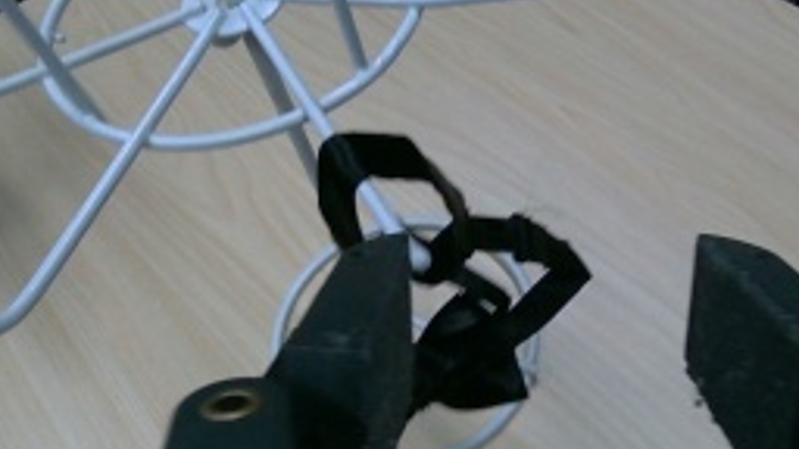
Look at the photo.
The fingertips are 214 millimeters off the tabletop.
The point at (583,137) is 0 millimeters above the tabletop.
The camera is 315 millimeters above the tabletop.
